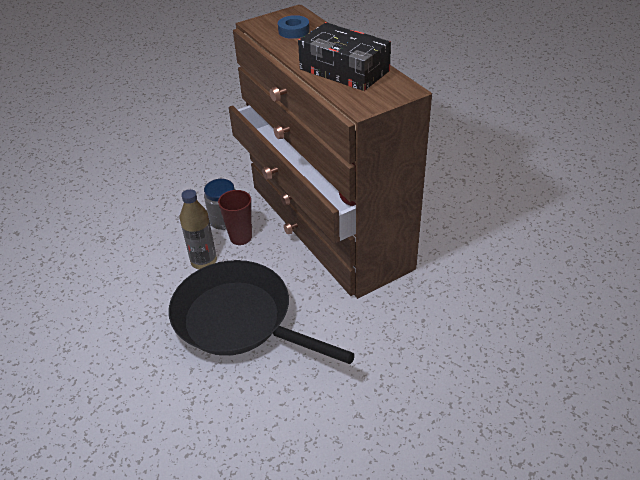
<question>Find the distance between the box @ 344,55 and the camera.</question>
<answer>1.11 metres</answer>
<question>Depth comparison between the surface at 14,183 and the cup @ 237,218: which is farther?</question>
<answer>the surface at 14,183</answer>
<question>The surface at 272,302 vs the surface at 275,3: is the first one nearer the camera? Answer yes or no.</question>
<answer>yes</answer>
<question>does the pan @ 237,310 exceed 3 metres in distance from the camera
Answer yes or no.</question>
<answer>no</answer>
<question>What's the distance to the surface at 315,238 from the camera position?</question>
<answer>1.40 metres</answer>
<question>Which is more close to camera, the surface at 74,14 or the surface at 371,255?</question>
<answer>the surface at 371,255</answer>
<question>Depth estimate for the surface at 271,77, please.</question>
<answer>1.27 metres</answer>
